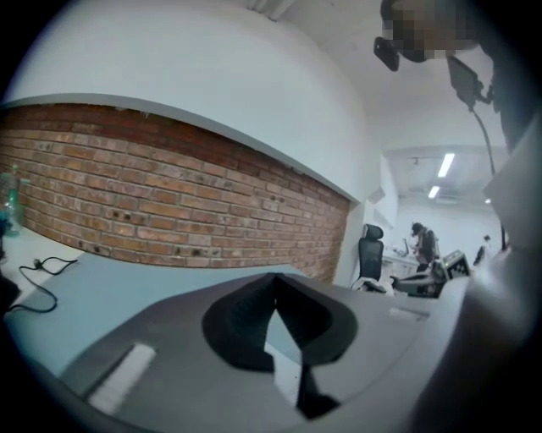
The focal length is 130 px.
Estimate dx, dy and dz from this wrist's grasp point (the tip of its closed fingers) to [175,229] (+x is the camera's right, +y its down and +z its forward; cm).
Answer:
(-44.3, 2.6, 37.8)

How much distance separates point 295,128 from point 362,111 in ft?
5.423

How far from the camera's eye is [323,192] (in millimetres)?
1066

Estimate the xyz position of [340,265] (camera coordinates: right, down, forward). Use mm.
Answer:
(813, 651, 1388)

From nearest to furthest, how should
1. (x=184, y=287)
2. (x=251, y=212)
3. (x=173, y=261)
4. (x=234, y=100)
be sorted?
1. (x=184, y=287)
2. (x=234, y=100)
3. (x=173, y=261)
4. (x=251, y=212)

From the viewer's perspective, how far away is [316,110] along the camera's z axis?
0.743 metres

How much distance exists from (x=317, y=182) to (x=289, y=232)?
478 millimetres

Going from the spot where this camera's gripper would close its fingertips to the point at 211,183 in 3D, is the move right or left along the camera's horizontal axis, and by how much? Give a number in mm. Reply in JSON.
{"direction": "left", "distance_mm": 301}

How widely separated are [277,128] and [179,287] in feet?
2.732

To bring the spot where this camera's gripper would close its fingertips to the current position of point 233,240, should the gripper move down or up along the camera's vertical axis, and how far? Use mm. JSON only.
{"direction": "down", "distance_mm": 100}

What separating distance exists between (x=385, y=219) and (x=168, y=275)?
3.609 meters

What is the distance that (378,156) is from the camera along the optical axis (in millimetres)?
1181

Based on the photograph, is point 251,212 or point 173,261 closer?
point 173,261

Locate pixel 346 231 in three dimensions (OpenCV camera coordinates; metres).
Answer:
(0.886, 0.235, 1.407)

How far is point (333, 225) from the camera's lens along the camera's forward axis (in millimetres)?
1221

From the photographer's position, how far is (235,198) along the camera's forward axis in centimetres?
64.2

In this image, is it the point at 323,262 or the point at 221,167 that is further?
the point at 323,262

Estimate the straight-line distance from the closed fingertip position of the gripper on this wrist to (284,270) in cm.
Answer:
75.0

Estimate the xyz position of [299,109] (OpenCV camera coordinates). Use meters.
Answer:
(0.161, -0.631, 0.654)

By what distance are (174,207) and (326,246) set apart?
1252 mm

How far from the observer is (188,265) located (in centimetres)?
52.5

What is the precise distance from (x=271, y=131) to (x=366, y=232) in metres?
1.364

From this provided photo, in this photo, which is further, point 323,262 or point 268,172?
point 323,262

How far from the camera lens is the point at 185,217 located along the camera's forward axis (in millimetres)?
510

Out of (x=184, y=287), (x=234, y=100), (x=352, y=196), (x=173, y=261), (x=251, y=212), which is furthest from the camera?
(x=352, y=196)

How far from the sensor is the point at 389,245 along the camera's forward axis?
2.979m

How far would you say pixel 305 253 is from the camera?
39.52 inches
